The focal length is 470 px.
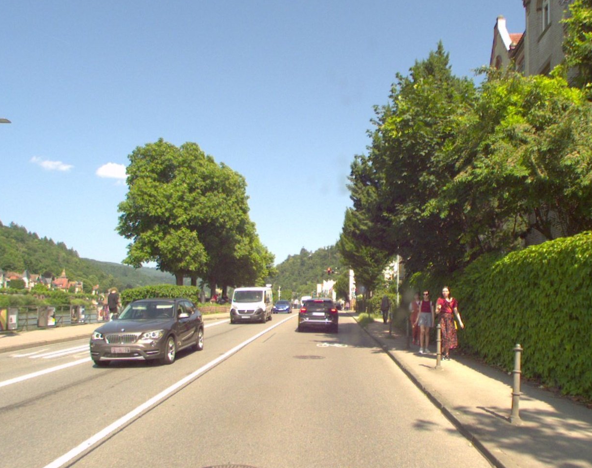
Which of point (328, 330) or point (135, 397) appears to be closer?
point (135, 397)

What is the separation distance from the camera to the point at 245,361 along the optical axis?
1071 centimetres

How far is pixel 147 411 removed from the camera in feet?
19.8

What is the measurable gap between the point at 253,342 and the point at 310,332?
16.2 ft

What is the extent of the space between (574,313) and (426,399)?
2.47 metres

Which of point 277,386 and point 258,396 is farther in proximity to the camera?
point 277,386

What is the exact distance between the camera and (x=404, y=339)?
16.0 meters

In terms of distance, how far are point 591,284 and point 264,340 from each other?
36.6 feet

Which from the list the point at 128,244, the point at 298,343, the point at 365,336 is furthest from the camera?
the point at 128,244

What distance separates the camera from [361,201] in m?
18.6

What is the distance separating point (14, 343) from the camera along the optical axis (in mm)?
14261

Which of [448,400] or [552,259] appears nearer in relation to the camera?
[448,400]

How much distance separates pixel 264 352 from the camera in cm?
1244

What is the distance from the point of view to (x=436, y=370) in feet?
28.8

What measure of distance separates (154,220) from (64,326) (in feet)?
75.7

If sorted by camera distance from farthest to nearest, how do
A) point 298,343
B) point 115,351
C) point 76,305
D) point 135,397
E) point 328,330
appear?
point 76,305, point 328,330, point 298,343, point 115,351, point 135,397

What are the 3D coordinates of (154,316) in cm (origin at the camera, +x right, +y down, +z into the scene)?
(-340, 199, 1138)

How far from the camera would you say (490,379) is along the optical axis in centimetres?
769

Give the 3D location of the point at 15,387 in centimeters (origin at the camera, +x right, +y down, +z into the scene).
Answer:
(-479, 261, 799)

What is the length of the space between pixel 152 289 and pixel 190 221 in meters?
15.3

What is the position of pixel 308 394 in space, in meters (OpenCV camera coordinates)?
(0.21, 2.44, 6.99)

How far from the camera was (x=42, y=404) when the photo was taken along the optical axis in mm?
6658

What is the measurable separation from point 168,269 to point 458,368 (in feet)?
141
